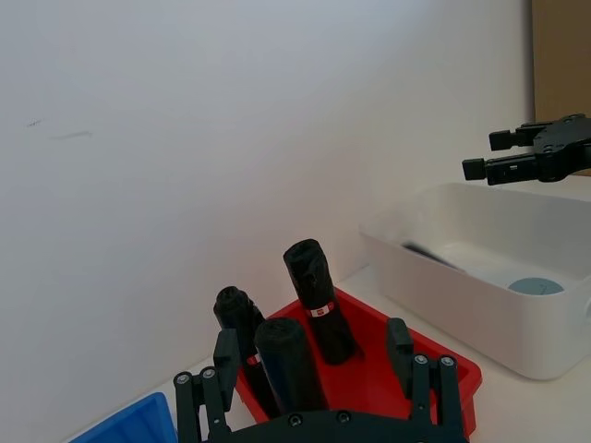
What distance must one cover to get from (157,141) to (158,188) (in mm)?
59

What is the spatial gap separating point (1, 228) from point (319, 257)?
1.143 ft

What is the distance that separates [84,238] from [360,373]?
366 mm

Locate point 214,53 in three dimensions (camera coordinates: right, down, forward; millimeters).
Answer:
(-107, -213, 470)

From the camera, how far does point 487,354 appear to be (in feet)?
1.29

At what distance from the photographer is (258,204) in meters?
0.54

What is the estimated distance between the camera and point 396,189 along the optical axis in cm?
66.4

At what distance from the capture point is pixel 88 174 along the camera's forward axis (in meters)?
0.42

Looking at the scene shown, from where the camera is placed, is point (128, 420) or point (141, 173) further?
point (141, 173)

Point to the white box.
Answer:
(462, 286)

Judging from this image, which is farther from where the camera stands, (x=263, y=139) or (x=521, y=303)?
(x=263, y=139)

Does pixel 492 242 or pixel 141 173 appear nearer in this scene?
pixel 141 173

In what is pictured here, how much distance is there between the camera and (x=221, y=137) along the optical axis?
1.619ft

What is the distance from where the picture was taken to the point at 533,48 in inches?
29.88

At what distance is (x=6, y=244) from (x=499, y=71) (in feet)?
2.89

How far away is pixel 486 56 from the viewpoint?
2.364 ft

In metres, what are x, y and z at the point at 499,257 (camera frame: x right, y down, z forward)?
(0.308, 0.062, 0.550)

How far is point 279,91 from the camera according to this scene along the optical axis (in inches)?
20.57

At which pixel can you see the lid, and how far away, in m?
(536, 286), 0.362 m
